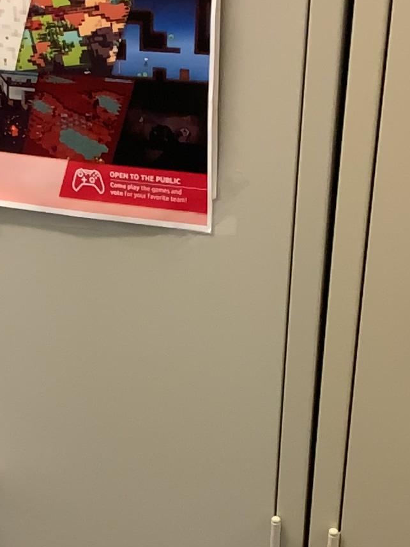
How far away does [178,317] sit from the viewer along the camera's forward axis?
41.9 inches

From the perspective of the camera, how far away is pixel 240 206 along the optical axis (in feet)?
3.29

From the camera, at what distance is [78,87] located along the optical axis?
102 cm

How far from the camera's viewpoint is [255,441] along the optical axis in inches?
42.0

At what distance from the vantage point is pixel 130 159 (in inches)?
40.4

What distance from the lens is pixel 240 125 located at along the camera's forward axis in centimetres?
98

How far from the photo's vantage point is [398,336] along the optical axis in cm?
98

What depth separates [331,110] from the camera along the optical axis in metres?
0.94

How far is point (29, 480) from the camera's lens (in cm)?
120
